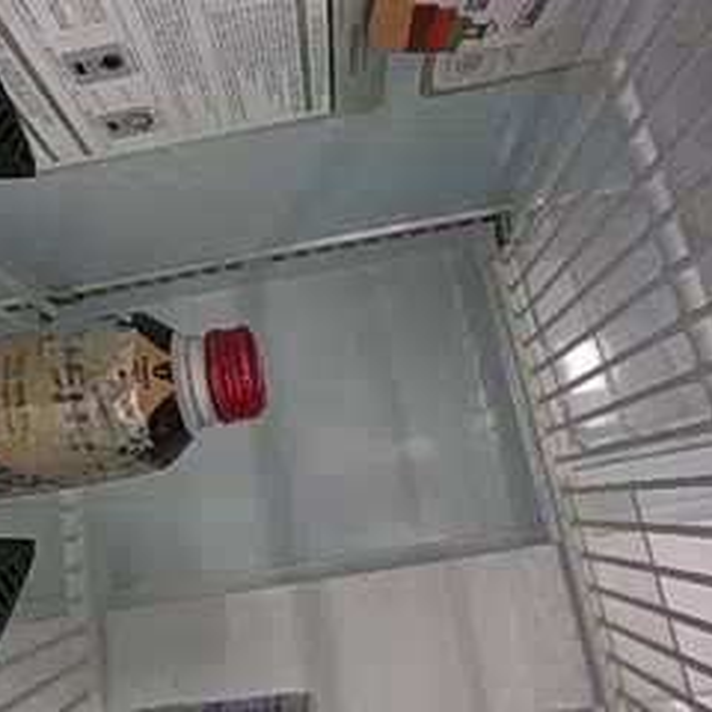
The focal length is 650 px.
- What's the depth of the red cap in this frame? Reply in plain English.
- 24.4 cm or so.
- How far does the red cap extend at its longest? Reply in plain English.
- It's about 3.4 cm long.
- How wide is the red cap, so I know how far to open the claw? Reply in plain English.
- It's about 2.1 cm across.
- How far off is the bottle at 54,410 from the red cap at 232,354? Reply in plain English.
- About 6.8 cm, straight-line.
